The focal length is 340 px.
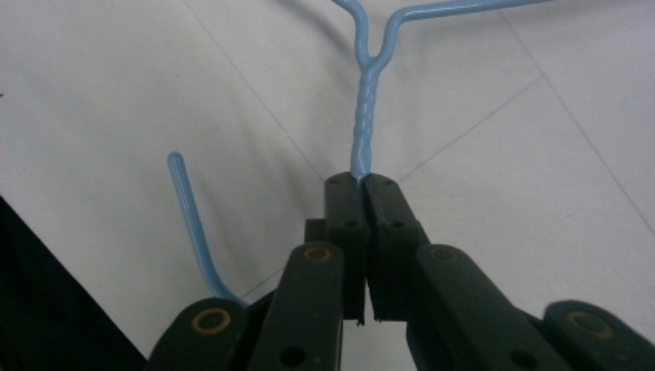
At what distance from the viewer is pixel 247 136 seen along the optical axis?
0.436 feet

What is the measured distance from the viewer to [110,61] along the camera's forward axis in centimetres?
13.0

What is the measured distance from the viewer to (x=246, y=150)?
0.133 m

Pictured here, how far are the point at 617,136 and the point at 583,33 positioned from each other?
0.138 feet

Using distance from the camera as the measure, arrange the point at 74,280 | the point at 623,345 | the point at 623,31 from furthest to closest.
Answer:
the point at 74,280
the point at 623,31
the point at 623,345

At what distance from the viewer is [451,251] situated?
7.3 centimetres

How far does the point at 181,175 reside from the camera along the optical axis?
0.135 metres

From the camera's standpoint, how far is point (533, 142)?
131mm

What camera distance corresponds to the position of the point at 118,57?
0.426ft

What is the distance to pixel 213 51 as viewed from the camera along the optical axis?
0.129m

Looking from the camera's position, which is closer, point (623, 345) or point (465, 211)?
point (623, 345)

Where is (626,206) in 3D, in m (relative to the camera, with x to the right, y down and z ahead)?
(0.120, 0.009, 0.133)

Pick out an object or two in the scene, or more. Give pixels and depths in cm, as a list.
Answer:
- hook (190, 215): 13.6 cm

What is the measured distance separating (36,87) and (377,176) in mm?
139

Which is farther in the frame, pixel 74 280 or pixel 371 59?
pixel 74 280

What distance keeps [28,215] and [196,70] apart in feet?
0.305

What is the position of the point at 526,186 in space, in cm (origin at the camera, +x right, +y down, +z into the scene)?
(7.9, 0.1, 13.3)
